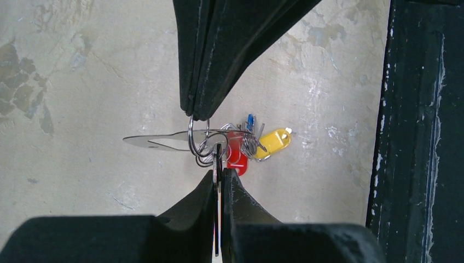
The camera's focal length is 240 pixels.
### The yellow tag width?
2.2 centimeters.

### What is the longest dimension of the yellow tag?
4.5 centimeters.

